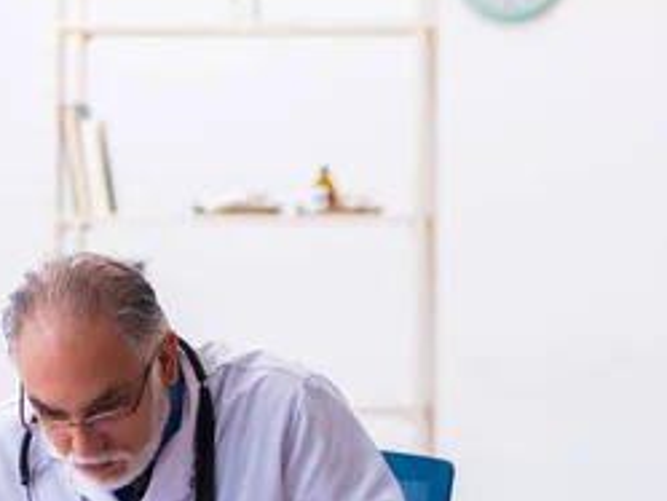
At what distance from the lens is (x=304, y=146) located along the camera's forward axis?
21.1 feet

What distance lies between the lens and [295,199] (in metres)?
6.43

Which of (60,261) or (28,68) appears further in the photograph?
(28,68)

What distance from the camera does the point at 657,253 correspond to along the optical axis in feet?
20.8

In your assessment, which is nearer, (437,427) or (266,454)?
(266,454)

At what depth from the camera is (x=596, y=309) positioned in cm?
637

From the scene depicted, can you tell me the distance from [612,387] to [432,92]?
1.04 metres

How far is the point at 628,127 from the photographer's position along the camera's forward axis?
637cm

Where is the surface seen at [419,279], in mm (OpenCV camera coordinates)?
(225, 77, 5910)

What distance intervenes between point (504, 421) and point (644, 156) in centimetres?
84

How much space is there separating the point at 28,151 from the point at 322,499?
3899 mm

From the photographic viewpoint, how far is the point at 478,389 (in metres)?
6.39

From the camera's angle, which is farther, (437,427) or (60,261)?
(437,427)

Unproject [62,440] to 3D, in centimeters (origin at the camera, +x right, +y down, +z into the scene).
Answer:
(-33, 23, 270)

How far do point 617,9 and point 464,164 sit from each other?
611mm

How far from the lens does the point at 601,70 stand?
6390 mm

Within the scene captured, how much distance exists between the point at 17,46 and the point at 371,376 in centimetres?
141

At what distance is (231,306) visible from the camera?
6.44 meters

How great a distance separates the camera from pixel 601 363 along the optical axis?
20.9ft

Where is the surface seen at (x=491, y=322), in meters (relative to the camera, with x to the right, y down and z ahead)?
(0.45, 0.21, 6.39)

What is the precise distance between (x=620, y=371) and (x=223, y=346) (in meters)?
3.52
